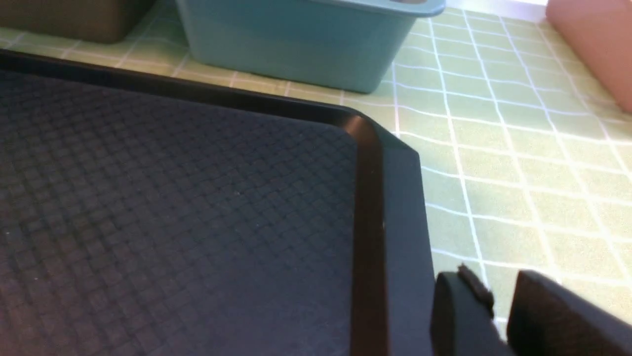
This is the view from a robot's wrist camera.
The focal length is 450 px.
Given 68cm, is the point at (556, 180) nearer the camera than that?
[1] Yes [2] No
[1] Yes
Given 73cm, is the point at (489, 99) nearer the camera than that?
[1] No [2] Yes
[2] Yes
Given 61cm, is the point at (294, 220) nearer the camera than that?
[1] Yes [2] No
[1] Yes
